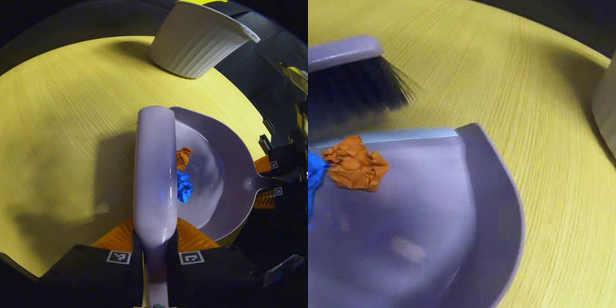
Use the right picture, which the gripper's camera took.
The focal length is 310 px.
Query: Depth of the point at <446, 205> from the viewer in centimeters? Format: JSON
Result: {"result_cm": 18}
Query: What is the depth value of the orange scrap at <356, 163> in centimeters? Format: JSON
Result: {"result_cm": 17}
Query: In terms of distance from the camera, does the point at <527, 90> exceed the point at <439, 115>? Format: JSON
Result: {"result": true}
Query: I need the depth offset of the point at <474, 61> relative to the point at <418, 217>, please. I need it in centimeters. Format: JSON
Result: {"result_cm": 14}
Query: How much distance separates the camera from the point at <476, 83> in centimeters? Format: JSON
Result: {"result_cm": 28}
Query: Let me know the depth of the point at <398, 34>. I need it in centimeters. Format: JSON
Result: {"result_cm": 32}
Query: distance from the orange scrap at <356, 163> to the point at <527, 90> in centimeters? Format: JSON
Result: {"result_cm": 20}
